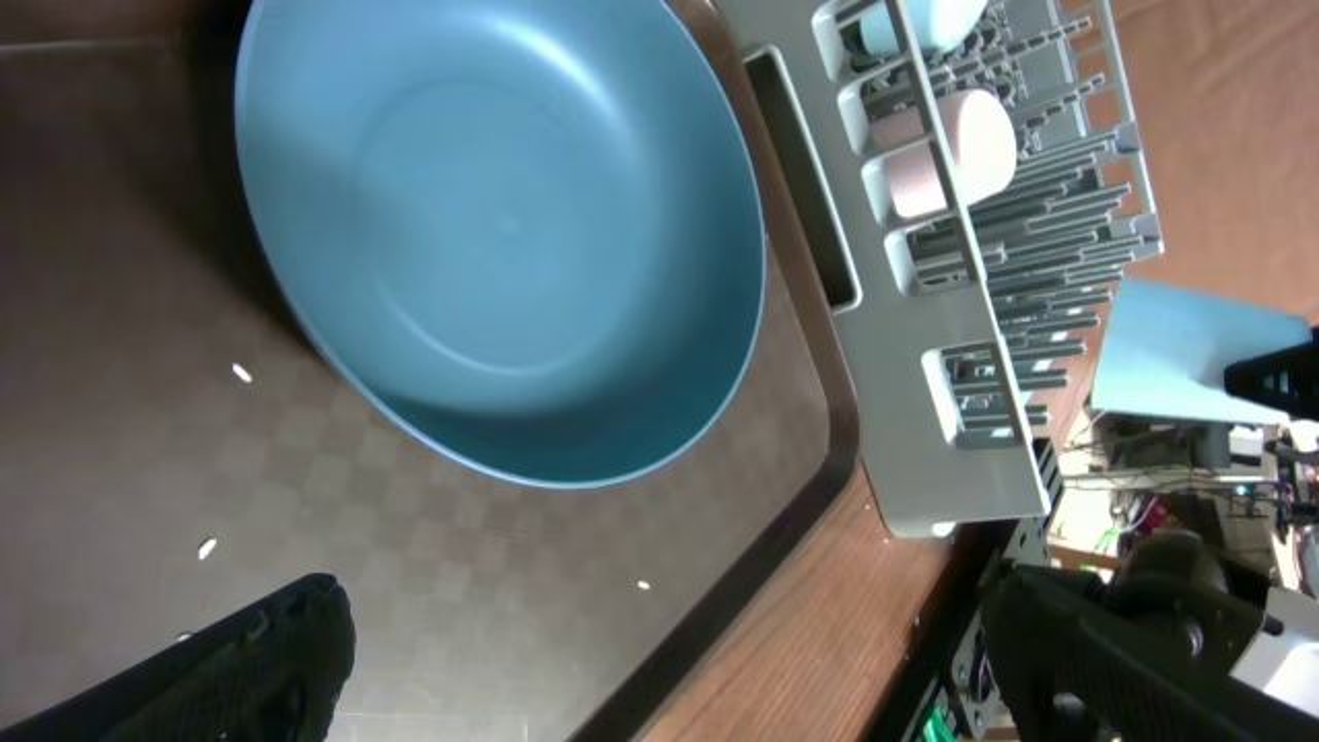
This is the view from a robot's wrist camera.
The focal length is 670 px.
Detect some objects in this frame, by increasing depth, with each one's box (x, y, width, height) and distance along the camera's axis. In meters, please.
- brown tray: [0, 0, 857, 740], 0.183 m
- light blue cup: [235, 0, 532, 488], 0.270 m
- pink cup: [872, 89, 144, 129], 0.354 m
- gray dish rack: [721, 0, 441, 538], 0.358 m

